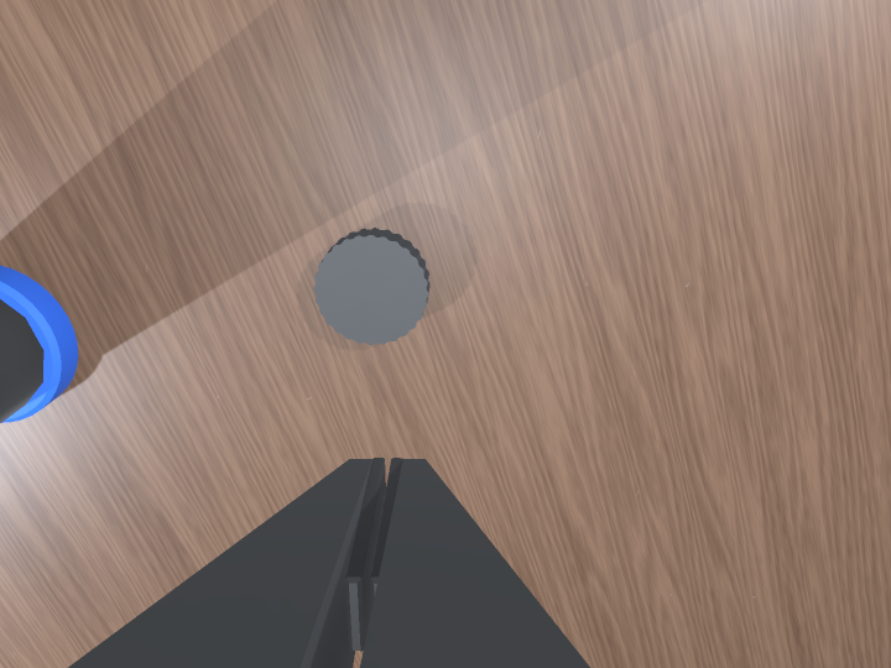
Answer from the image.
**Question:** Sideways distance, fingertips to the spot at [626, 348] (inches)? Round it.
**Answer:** right 4 inches

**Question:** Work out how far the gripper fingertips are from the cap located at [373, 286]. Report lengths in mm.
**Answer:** 241 millimetres

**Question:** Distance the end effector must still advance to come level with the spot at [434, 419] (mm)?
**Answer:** 258 millimetres

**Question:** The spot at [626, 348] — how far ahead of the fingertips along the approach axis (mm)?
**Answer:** 255 millimetres

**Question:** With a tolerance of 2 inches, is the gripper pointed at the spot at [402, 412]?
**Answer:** no

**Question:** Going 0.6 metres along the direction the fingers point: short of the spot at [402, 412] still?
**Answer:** no

